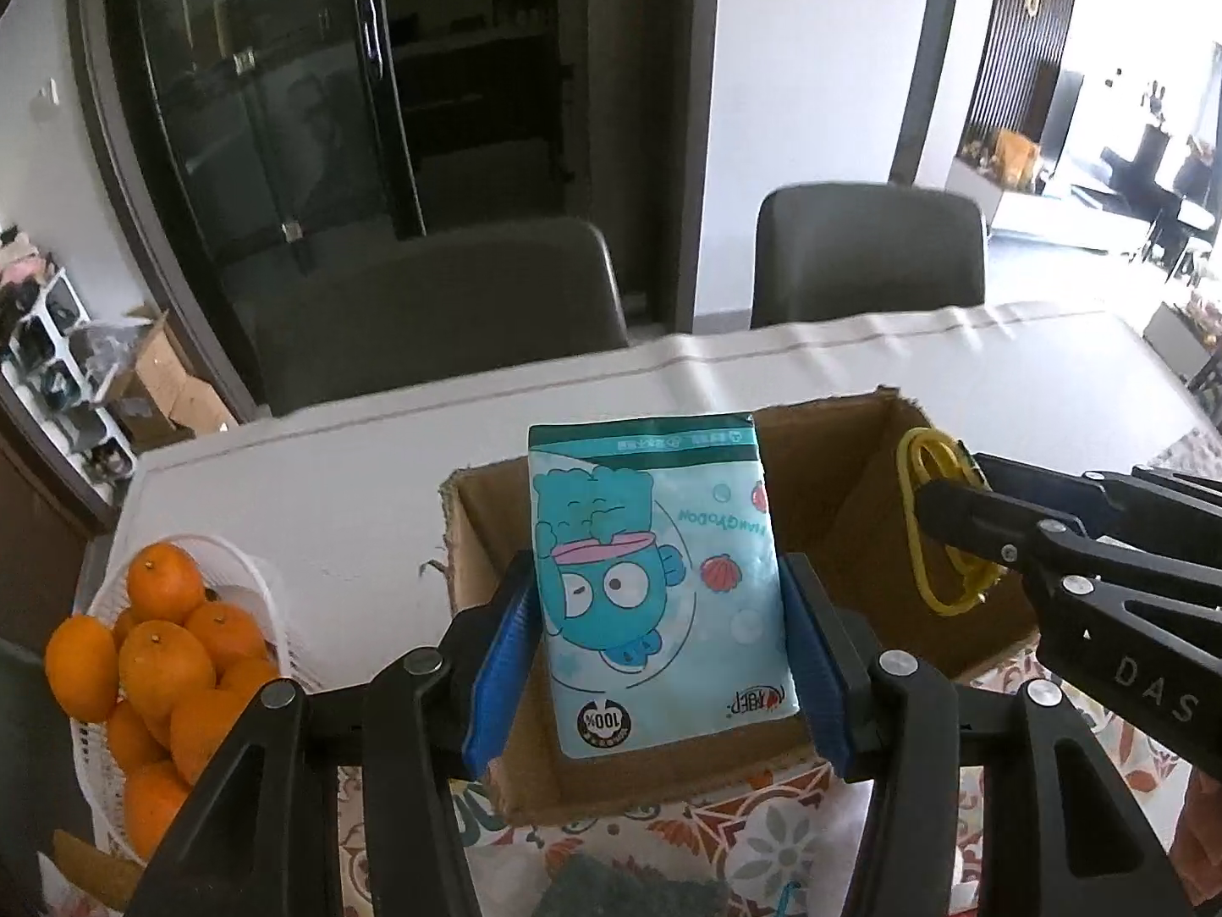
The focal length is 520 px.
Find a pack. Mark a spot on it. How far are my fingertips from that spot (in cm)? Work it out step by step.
Where the fingertips would meet: pixel (658, 567), depth ≈ 13.1 cm
Pack: pixel (660, 593), depth ≈ 10.1 cm
Forward = object depth - fingertip depth = 10.1 - 13.1 = -3.0 cm
Right of the fingertips ≈ 0.0 cm
Down from the fingertips ≈ -0.2 cm
Total distance = √(forward² + right² + down²) = √((-3.0)² + 0.0² + (-0.2)²) = 3.0 cm
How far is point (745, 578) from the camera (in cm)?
10.5
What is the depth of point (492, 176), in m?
2.010
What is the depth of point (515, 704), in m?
0.086
